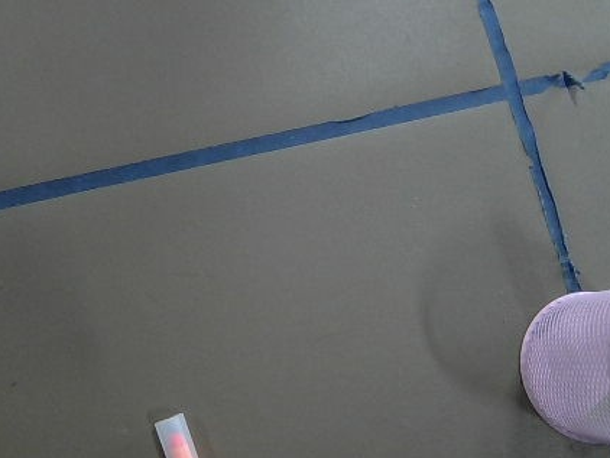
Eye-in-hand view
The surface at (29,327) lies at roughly 35.1 cm from the camera.
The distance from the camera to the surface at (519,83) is 41.1 cm.
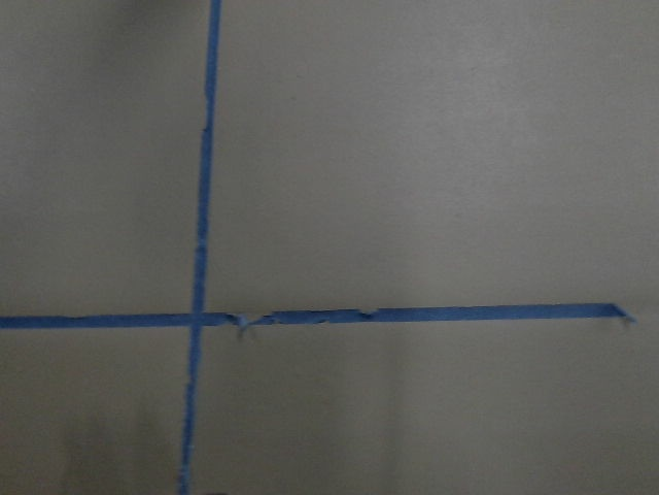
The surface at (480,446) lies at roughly 32.9 cm from the camera.
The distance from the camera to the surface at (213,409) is 35.1 cm.
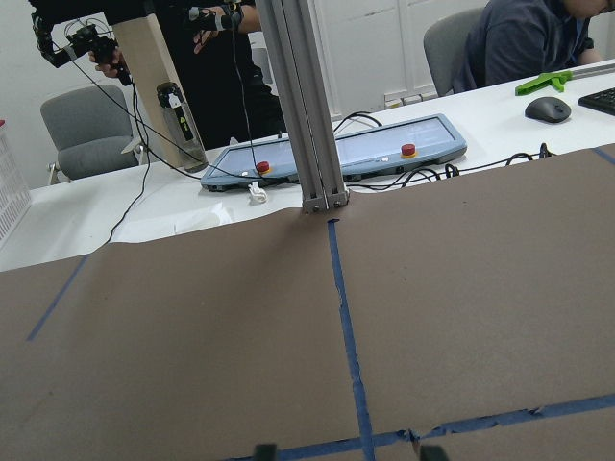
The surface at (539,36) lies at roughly 133.9 cm from the camera.
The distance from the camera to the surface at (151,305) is 56.5 cm.
